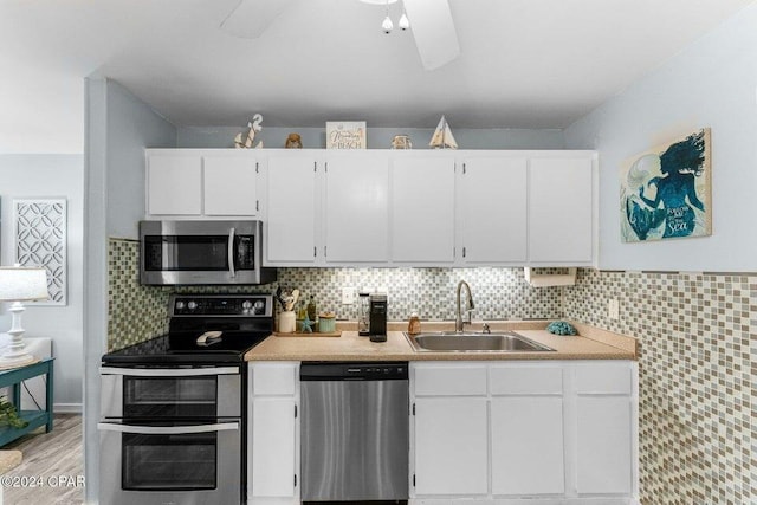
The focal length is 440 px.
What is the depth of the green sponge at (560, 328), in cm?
303.2
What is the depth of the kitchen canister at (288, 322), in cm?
301.5
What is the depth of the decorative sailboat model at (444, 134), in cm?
288.1
